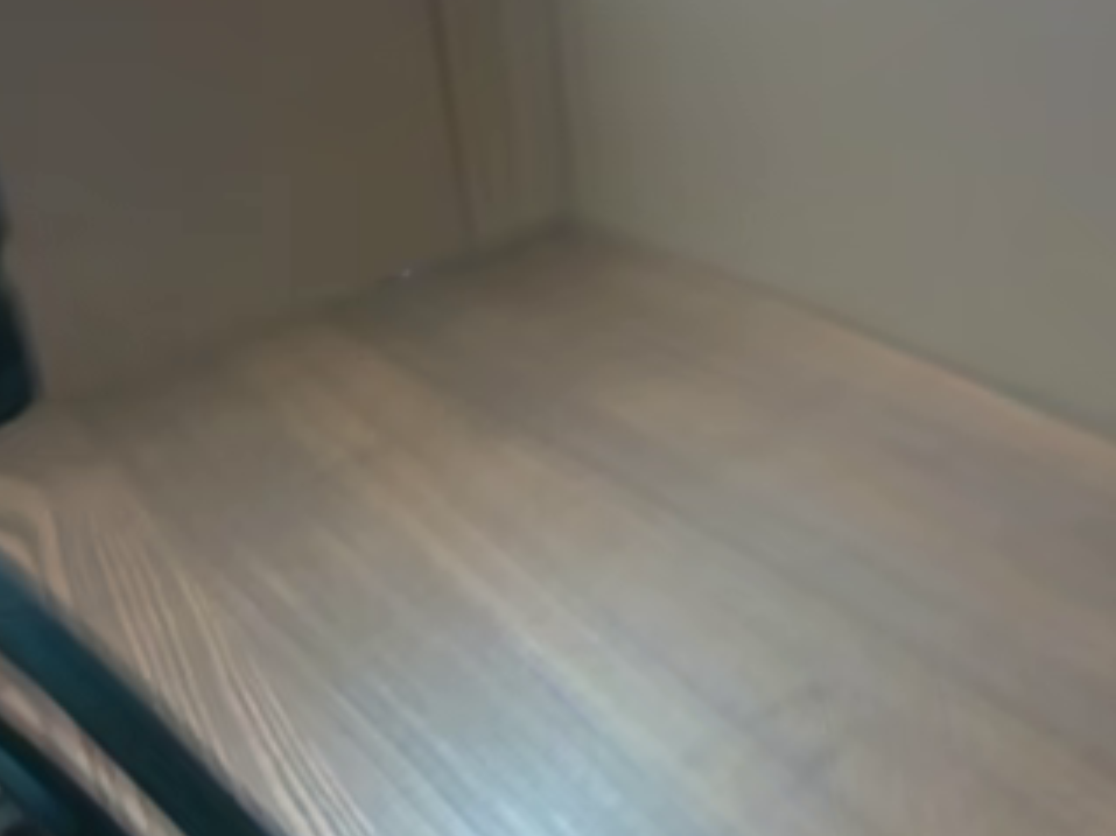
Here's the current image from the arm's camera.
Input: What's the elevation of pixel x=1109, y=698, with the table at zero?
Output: It's 0 mm up.
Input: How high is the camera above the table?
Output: The camera is at 402 mm.
